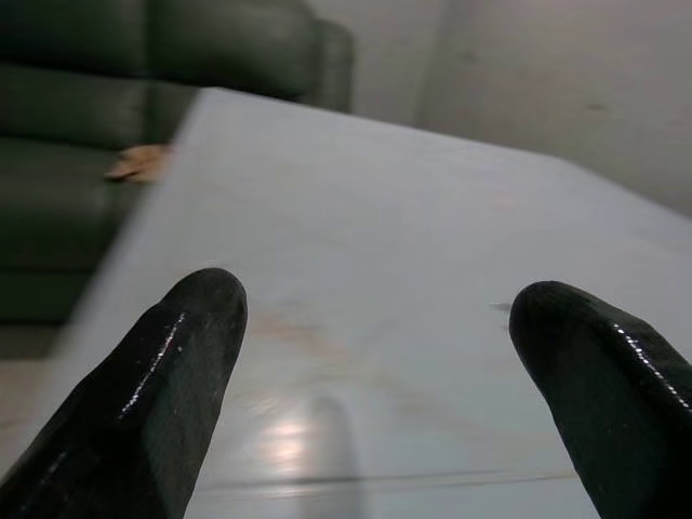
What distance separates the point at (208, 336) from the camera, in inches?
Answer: Roughly 3.1 in.
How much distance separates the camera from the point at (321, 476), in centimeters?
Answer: 16.6 cm, roughly.
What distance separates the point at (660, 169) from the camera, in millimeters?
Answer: The point at (660, 169) sits about 865 mm away.
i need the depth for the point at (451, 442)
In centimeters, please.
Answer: Around 19.3 cm.
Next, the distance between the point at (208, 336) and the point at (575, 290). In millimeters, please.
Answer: My estimate is 73 mm.
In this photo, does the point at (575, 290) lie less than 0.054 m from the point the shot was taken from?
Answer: No
